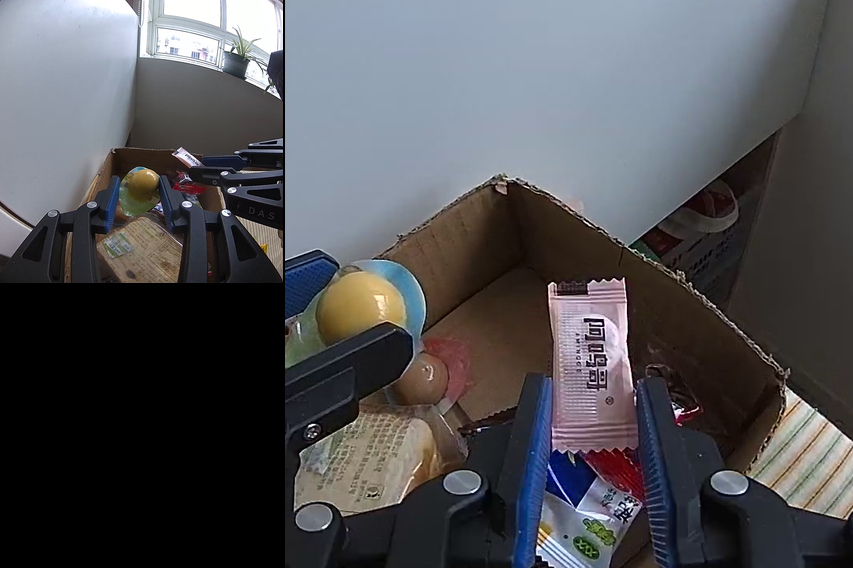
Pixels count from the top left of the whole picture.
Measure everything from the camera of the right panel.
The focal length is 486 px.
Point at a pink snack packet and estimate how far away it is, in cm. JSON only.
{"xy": [593, 360], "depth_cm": 12.5}
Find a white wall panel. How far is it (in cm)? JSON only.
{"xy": [428, 5], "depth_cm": 18.3}
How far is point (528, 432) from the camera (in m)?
0.093
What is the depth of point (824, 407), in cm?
84.9
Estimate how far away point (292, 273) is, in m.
0.129
